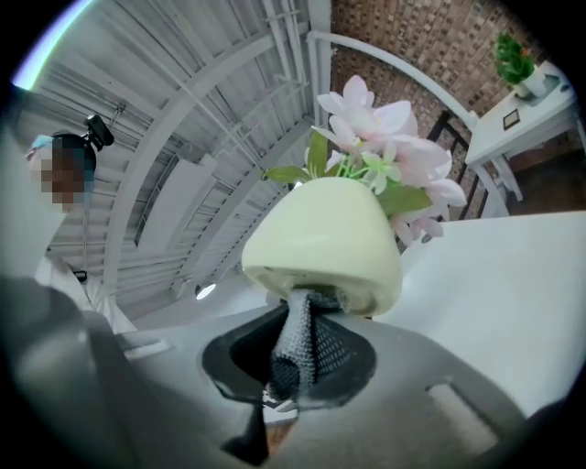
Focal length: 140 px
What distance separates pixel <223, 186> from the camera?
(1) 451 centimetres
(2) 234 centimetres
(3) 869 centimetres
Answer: 2
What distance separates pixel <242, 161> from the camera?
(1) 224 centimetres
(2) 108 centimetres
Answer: 1
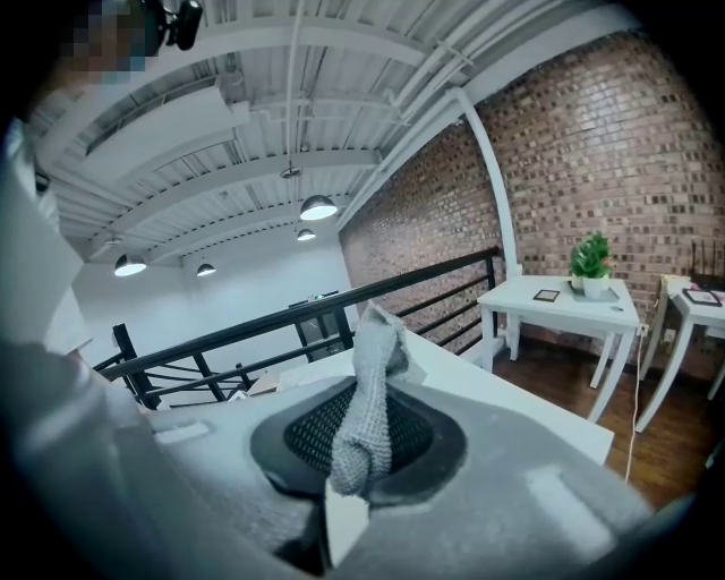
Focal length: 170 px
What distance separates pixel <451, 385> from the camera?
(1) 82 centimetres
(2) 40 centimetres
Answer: 2
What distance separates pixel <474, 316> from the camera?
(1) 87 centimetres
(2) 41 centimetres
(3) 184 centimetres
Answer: 3
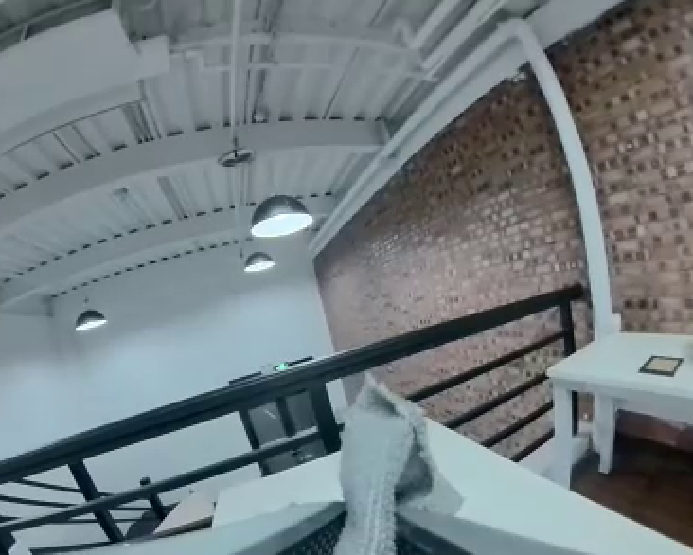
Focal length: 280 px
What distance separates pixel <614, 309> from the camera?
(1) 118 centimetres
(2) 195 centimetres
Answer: 1
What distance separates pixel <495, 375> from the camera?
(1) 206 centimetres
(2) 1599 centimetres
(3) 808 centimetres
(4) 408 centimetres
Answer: 1
